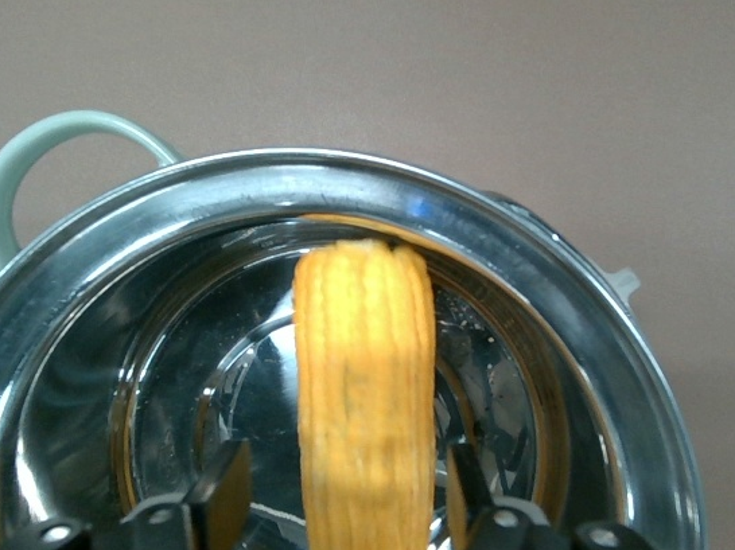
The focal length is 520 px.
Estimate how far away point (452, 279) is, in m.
0.20
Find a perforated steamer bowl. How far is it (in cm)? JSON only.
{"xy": [129, 344], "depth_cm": 20.2}
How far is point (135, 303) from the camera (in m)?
0.19
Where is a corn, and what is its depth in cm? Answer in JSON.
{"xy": [365, 327], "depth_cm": 16.2}
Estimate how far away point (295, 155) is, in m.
0.15
